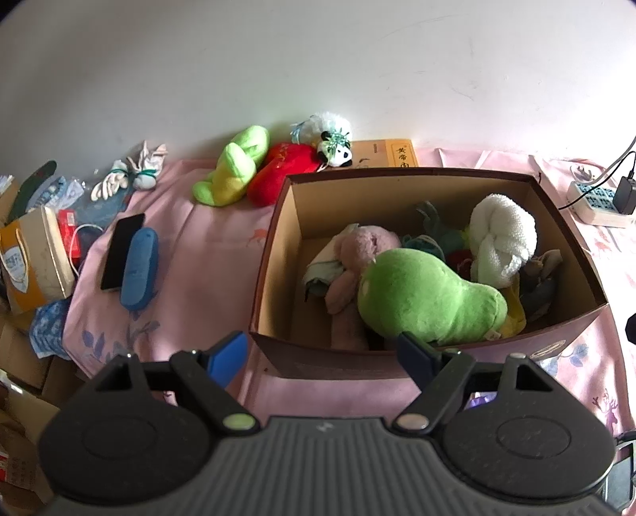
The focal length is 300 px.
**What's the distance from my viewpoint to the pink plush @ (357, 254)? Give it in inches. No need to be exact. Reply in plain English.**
Relative to the camera, the pink plush @ (357, 254) sits at a depth of 11 inches.

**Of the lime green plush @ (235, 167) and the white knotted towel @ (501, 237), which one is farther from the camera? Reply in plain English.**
Looking at the white knotted towel @ (501, 237) and the lime green plush @ (235, 167), the one further back is the lime green plush.

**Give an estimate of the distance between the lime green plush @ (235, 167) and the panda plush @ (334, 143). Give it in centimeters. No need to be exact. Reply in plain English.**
The 3D distance between the lime green plush @ (235, 167) and the panda plush @ (334, 143) comes to 18 centimeters.

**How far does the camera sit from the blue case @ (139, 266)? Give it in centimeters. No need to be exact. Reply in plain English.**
Looking through the camera, the blue case @ (139, 266) is about 40 centimeters away.

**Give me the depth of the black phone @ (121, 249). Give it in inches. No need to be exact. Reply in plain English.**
In this image, the depth of the black phone @ (121, 249) is roughly 17 inches.

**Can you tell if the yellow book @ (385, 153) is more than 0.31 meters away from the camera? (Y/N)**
Y

